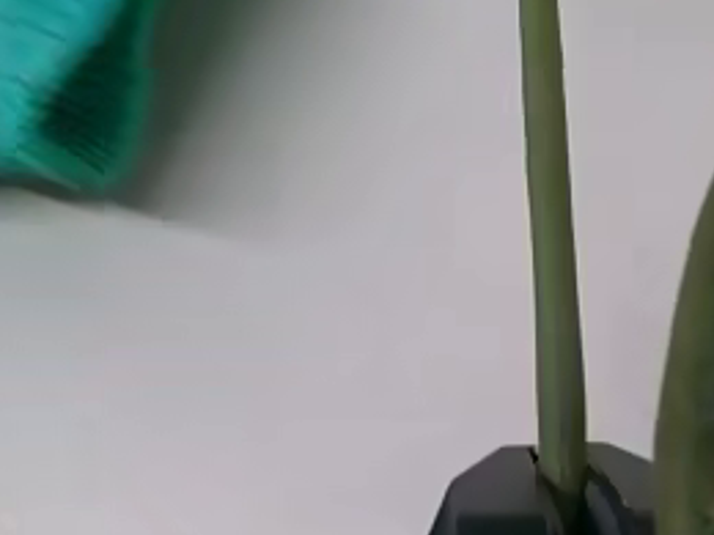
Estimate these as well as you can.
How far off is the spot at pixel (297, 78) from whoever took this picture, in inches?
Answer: Close to 6.7 inches.
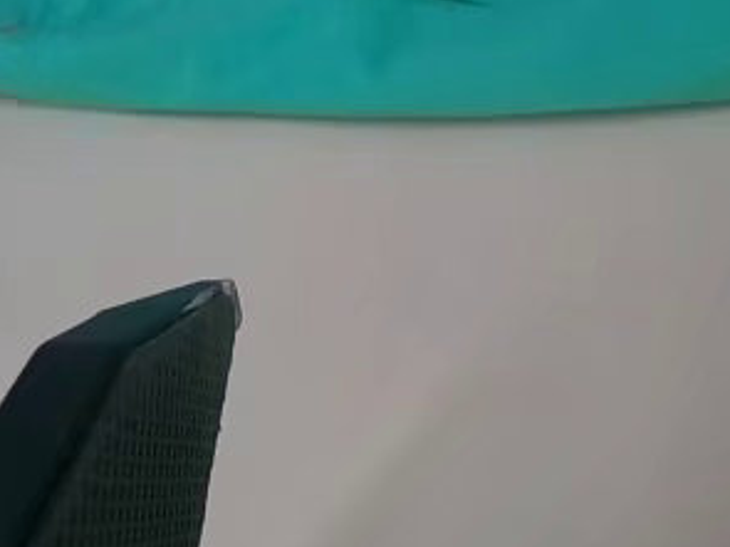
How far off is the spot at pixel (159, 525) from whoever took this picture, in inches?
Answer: Close to 3.3 inches.
